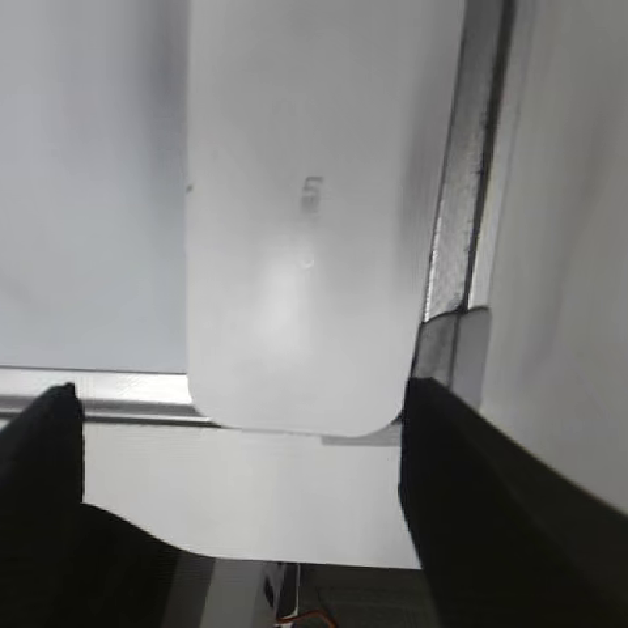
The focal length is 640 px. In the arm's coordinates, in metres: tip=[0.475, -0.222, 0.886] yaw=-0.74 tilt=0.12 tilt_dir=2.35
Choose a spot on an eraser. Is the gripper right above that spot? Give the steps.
Eraser: at (306, 221)
Spot straight below the gripper: (259, 304)
Gap right in the image ≈ 0.012 m
Gap up in the image ≈ 0.023 m
Image right, in the arm's axes = (cos(yaw), sin(yaw)) = (cos(-0.74), sin(-0.74)) = (0.738, -0.674)
Image up, in the arm's axes = (-sin(yaw), cos(yaw)) = (0.674, 0.738)
Move = gap right · image right + gap up · image up = 0.012 · (0.738, -0.674) + 0.023 · (0.674, 0.738) = (0.024, 0.009) m
New position = tip + move = (0.475, -0.222) + (0.024, 0.009) = (0.499, -0.213) m
Distance to move = √(0.024² + 0.009²) = 0.026 m
Lined up (within 0.02 m)? 0.026 ≥ 0.02, so no
